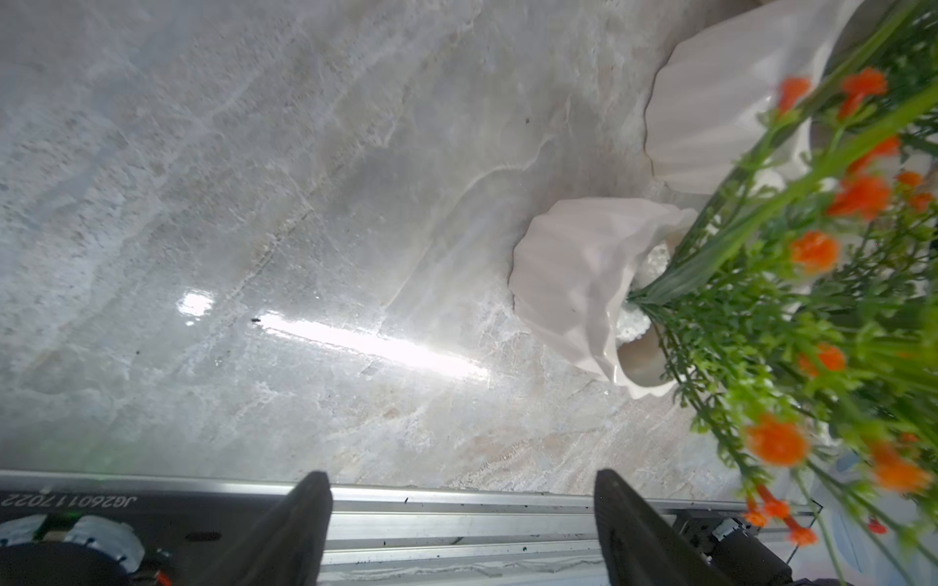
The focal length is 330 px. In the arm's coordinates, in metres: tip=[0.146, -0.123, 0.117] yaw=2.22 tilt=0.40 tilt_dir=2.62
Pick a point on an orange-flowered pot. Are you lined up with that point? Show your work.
Orange-flowered pot: pixel (573, 284)
Where the gripper would land: (395, 335)
Gap right in the picture ≈ 0.073 m
Gap up in the picture ≈ 0.035 m
Picture right, in the arm's axes = (cos(yaw), sin(yaw)) = (cos(2.22), sin(2.22)) = (-0.605, 0.797)
Picture up, in the arm's axes = (-sin(yaw), cos(yaw)) = (-0.797, -0.605)
Move = gap right × picture right + gap up × picture up = 0.073 × (-0.605, 0.797) + 0.035 × (-0.797, -0.605) = (-0.072, 0.037) m
Goal = tip + move = (0.146, -0.123) + (-0.072, 0.037) = (0.074, -0.086) m
Distance to move = √((-0.072)² + 0.037²) = 0.081 m
Lined up (within 0.02 m)? 0.081 ≥ 0.02, so no
